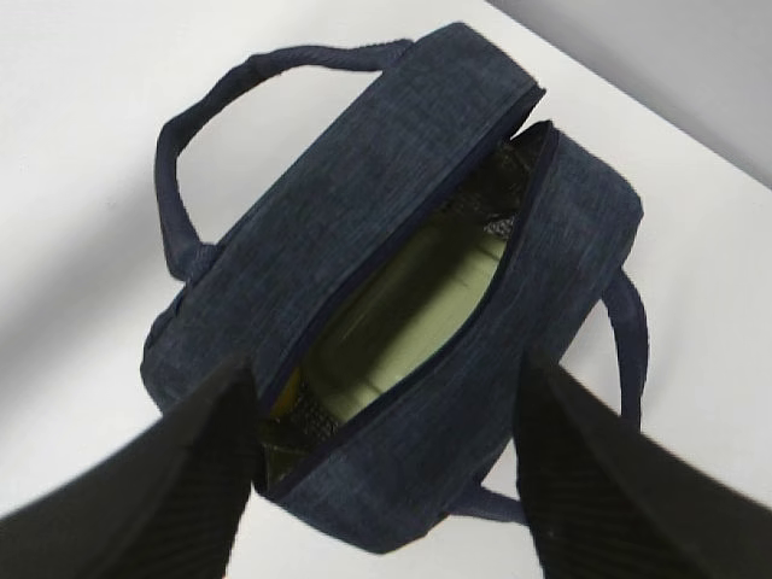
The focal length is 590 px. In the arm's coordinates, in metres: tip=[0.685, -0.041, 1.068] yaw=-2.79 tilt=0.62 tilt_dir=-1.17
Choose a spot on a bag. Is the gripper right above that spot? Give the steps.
Bag: pixel (416, 196)
Spot straight below the gripper: (390, 388)
Error right in the picture ≈ 0.012 m
Error up in the picture ≈ 0.072 m
Picture right, in the arm's axes = (cos(yaw), sin(yaw)) = (cos(-2.79), sin(-2.79)) = (-0.939, -0.344)
Picture up, in the arm's axes = (-sin(yaw), cos(yaw)) = (0.344, -0.939)
Move = error right × picture right + error up × picture up = 0.012 × (-0.939, -0.344) + 0.072 × (0.344, -0.939) = (0.013, -0.072) m
Goal = tip + move = (0.685, -0.041) + (0.013, -0.072) = (0.698, -0.113) m
Distance to move = √(0.013² + (-0.072)²) = 0.073 m
Lined up (within 0.02 m)? 0.073 ≥ 0.02, so no
